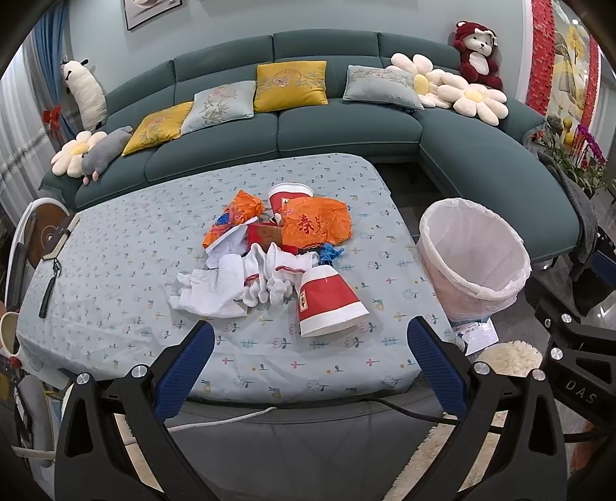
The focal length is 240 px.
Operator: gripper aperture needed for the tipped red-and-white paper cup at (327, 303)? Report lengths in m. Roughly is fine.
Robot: 0.08 metres wide.
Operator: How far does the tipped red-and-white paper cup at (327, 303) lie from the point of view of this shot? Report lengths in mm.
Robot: Estimated at 296 millimetres.
